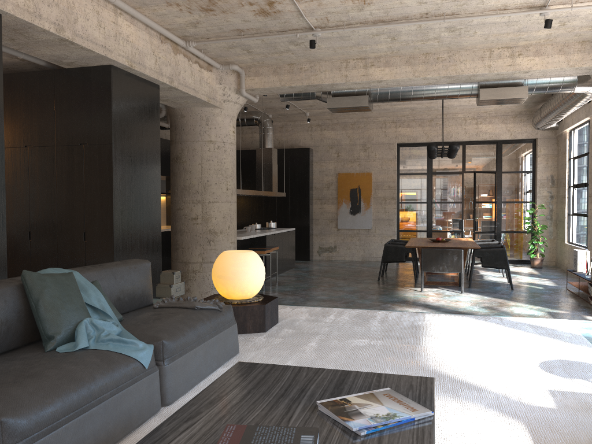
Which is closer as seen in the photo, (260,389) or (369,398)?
(369,398)

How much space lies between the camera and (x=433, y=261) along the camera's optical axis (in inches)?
348

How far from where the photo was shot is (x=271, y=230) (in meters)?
10.9

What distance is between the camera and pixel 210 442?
1.60m

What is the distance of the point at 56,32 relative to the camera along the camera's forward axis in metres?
4.52

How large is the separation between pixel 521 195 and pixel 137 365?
40.5 ft

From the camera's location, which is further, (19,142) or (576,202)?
(576,202)

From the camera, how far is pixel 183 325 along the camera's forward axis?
2963 millimetres

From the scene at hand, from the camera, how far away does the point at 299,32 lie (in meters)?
6.18

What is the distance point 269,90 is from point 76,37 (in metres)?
3.75

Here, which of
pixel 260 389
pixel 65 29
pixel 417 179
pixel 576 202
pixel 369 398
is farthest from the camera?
pixel 417 179

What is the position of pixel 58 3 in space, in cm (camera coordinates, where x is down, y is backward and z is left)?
(-193, -453, 210)

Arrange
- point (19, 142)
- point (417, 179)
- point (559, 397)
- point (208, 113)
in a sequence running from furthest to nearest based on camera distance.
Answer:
point (417, 179)
point (208, 113)
point (19, 142)
point (559, 397)

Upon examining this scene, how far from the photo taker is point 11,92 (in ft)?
19.2

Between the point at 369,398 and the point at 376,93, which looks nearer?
the point at 369,398

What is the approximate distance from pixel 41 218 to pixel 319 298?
4.26 metres

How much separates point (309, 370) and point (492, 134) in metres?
11.9

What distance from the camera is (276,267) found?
32.6 ft

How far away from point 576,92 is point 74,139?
7.05 metres

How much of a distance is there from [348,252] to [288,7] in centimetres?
899

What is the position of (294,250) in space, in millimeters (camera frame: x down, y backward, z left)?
(682, -12215, 34)

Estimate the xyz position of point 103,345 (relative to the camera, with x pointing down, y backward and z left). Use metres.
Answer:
(0.59, -2.46, 0.92)

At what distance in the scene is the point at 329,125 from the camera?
13.9 metres
